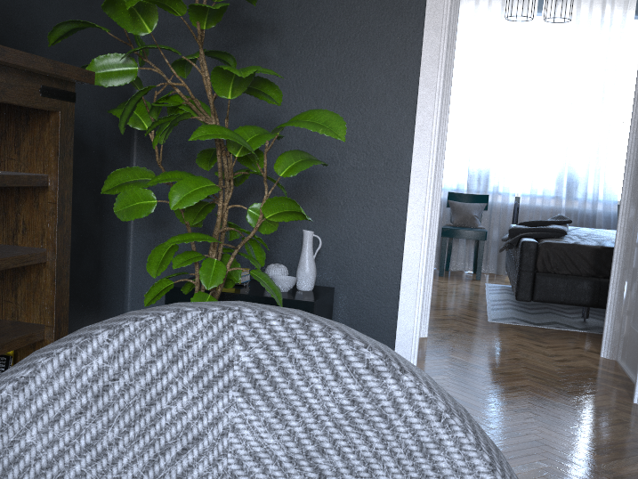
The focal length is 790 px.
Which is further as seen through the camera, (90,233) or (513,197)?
(513,197)

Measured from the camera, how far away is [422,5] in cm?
356

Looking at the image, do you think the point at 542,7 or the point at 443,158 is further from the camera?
the point at 542,7

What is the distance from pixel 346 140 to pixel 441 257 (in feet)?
13.3

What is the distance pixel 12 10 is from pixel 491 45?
232 inches

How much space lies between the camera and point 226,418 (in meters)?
0.59

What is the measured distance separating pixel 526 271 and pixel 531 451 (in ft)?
8.63

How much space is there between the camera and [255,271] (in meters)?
2.66

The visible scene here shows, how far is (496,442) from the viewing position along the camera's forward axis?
9.21ft

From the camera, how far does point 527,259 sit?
206 inches

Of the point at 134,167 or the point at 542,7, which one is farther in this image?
the point at 542,7

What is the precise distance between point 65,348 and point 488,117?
25.3 feet

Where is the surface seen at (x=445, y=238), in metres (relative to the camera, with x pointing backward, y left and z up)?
(-7.52, -1.20, 0.01)

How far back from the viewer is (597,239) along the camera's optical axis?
5456 millimetres

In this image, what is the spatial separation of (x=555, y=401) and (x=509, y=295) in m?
3.25

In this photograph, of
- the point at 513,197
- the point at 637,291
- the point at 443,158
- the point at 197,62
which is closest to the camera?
the point at 197,62

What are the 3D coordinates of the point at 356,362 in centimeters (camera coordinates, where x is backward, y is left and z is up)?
(-59, -3, -9)

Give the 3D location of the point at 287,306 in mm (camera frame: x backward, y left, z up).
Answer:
(-3232, 128, -277)

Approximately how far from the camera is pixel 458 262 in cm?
812

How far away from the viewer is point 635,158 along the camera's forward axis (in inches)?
169

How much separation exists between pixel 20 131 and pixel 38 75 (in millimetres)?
288

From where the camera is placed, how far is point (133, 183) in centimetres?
298

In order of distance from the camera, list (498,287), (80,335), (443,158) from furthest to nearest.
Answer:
(498,287) > (443,158) > (80,335)
